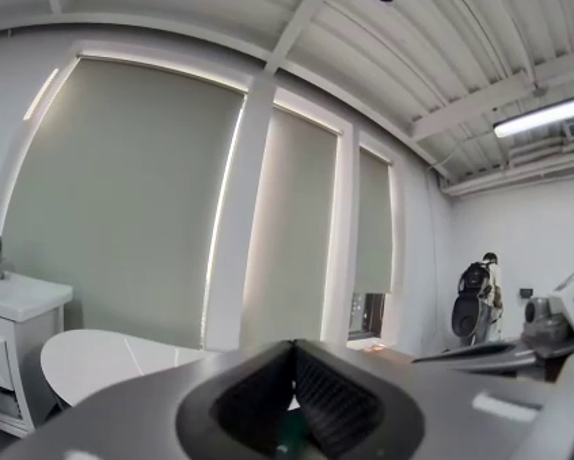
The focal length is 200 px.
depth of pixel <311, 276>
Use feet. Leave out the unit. 5.3
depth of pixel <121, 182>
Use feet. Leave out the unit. 3.5
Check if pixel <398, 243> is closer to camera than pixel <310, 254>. no
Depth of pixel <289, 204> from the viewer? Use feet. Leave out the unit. 5.3
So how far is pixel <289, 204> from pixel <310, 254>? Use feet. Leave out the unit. 1.4
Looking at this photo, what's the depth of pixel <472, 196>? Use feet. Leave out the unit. 7.9
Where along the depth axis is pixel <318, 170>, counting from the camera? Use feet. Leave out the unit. 5.9
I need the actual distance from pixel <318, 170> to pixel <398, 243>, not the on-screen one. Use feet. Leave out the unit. 3.8
